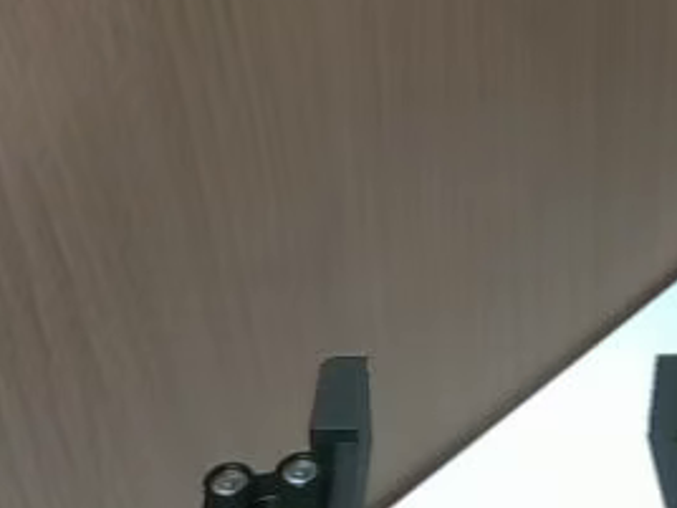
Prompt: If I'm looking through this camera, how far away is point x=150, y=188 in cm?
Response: 33.1

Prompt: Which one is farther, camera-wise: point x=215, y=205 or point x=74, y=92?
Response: point x=215, y=205

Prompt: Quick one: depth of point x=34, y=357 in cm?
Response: 32.8

